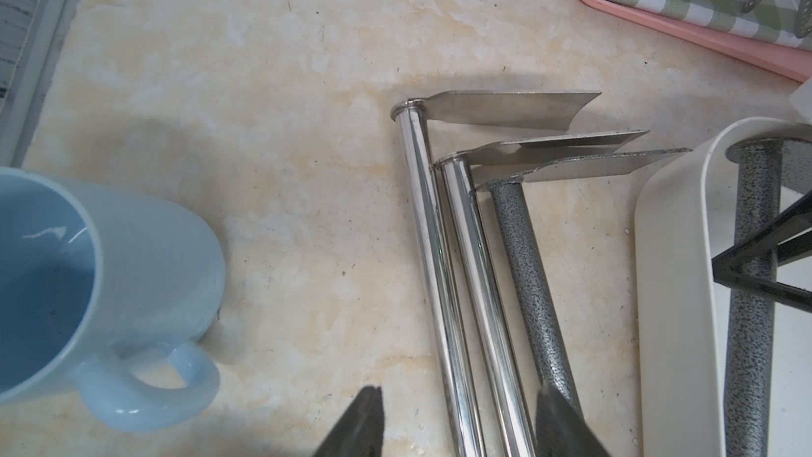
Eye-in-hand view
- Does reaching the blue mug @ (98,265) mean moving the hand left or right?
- Left
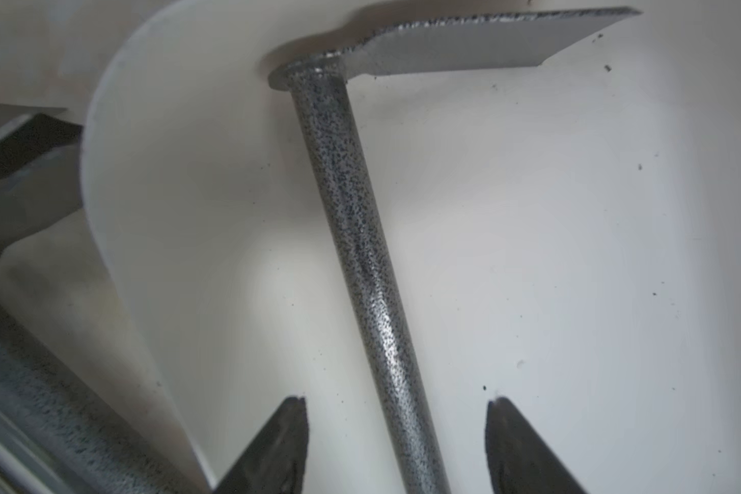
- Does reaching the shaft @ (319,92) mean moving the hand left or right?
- Left
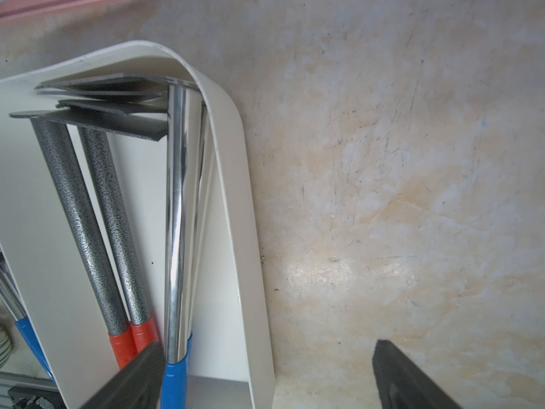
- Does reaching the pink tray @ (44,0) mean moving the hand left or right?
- Left
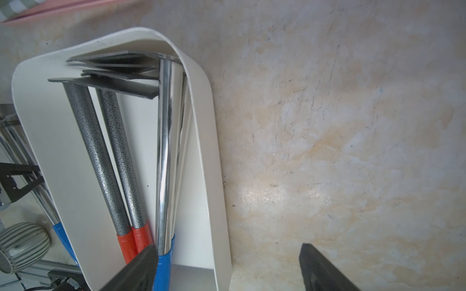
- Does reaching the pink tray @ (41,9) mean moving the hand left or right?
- Left
